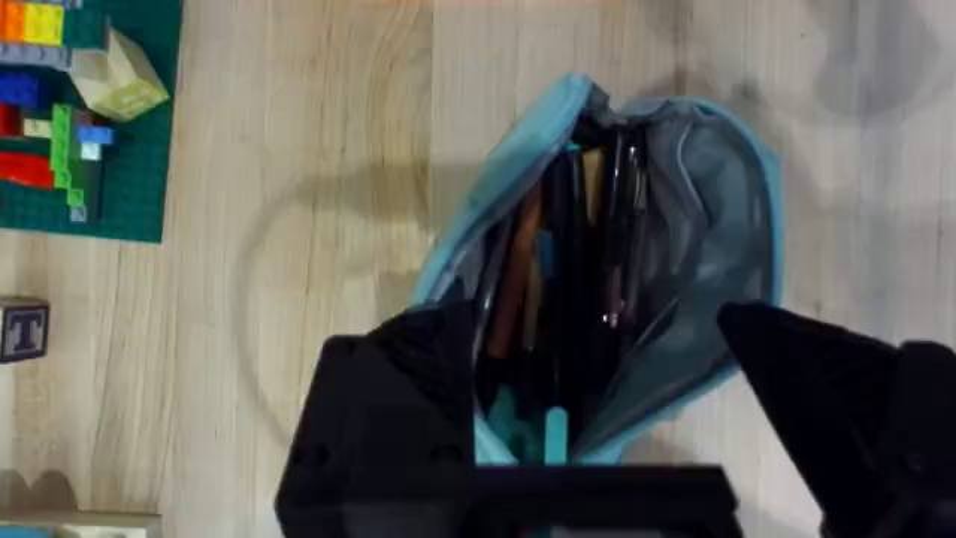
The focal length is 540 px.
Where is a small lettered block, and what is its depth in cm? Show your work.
Position in the image: (23, 329)
Edge pixels: (25, 296), (25, 360)
Size in pixels = 360 - 296 = 64 px
Physical size ≈ 3.4 cm
Depth = focal length · physical size / size in pixels = 540 · 3.4 / 64 = 28.7 cm
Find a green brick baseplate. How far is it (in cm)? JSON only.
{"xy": [135, 192], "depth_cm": 29.6}
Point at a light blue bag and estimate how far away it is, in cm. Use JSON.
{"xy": [710, 189], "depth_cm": 22.7}
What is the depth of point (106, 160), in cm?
29.5
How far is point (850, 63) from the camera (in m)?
0.289
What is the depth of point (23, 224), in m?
0.298
